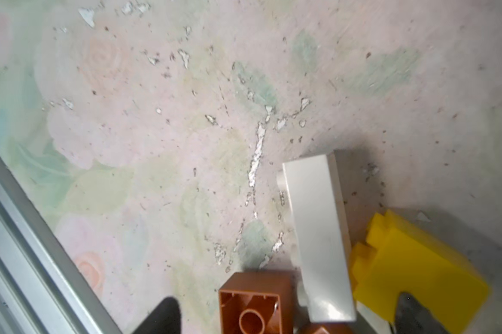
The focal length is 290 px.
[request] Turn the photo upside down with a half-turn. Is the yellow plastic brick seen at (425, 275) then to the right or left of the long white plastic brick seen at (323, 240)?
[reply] left
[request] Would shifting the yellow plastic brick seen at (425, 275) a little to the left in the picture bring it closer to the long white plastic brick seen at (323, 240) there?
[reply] yes
